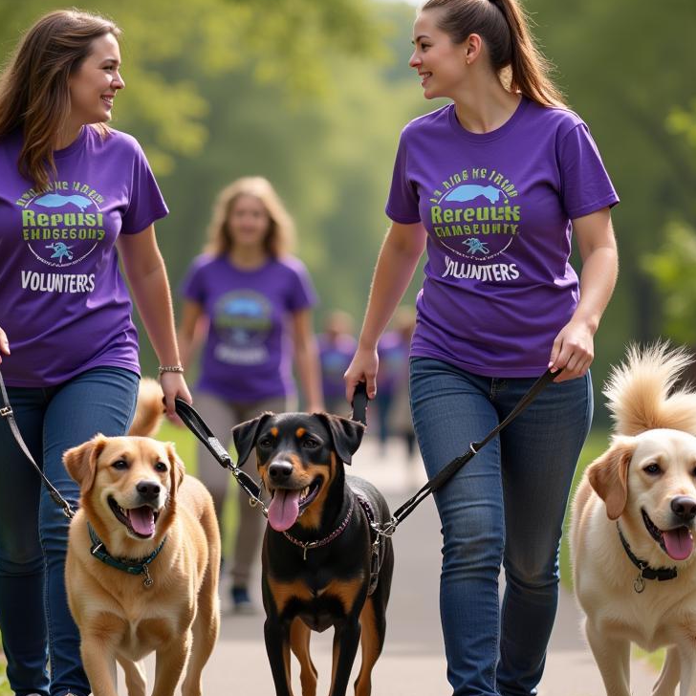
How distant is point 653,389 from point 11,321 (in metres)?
2.34

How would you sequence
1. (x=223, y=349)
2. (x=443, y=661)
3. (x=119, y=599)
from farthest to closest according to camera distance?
(x=223, y=349) > (x=443, y=661) > (x=119, y=599)

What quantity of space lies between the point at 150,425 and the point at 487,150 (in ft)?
7.39

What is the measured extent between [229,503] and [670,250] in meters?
31.7

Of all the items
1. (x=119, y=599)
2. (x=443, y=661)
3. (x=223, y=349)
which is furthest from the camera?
(x=223, y=349)

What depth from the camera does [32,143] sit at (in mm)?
11670

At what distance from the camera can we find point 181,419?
42.7 feet

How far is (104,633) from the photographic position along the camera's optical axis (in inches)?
434

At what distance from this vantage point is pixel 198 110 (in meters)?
72.4

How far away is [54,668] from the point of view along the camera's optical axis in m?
11.5

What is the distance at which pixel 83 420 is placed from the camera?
459 inches

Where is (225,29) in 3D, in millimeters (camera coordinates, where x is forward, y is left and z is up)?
(66294, 2475, 6423)

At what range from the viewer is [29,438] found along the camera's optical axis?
12.0 meters

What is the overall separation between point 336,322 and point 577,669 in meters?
42.9

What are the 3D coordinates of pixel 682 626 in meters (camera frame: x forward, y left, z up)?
(10.91, -1.11, -0.92)

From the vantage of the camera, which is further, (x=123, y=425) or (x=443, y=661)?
(x=443, y=661)

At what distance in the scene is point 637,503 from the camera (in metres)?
11.0

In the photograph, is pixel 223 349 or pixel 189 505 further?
pixel 223 349

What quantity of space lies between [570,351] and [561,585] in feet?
41.9

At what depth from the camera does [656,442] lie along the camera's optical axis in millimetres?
10971

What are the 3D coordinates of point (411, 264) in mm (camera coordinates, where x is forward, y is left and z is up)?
(12300, -237, 312)

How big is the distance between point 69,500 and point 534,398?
66.4 inches

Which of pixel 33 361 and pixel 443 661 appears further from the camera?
pixel 443 661
